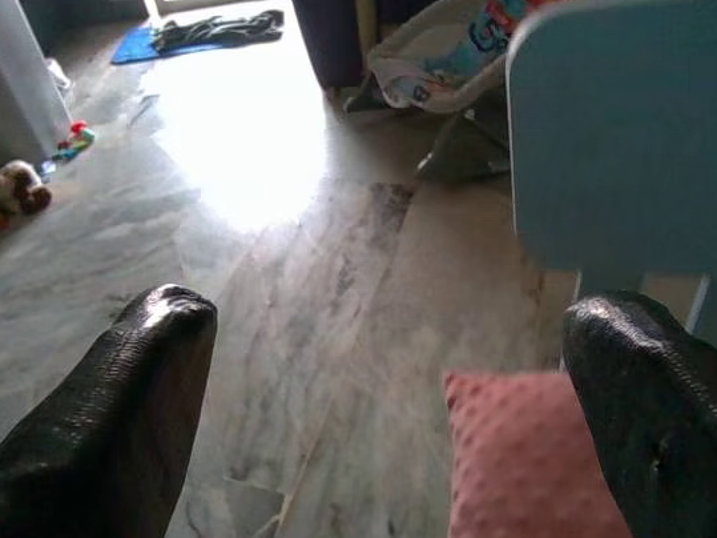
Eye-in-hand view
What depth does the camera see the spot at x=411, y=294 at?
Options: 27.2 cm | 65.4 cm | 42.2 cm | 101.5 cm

101.5 cm

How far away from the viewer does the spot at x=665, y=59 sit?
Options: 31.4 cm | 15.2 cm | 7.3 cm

31.4 cm

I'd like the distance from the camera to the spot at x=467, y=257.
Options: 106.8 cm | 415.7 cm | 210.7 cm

106.8 cm

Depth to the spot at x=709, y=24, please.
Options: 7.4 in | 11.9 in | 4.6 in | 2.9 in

11.9 in

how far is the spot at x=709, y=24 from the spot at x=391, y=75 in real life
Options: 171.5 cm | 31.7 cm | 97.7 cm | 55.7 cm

97.7 cm

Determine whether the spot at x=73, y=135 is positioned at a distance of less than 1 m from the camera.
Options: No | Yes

No

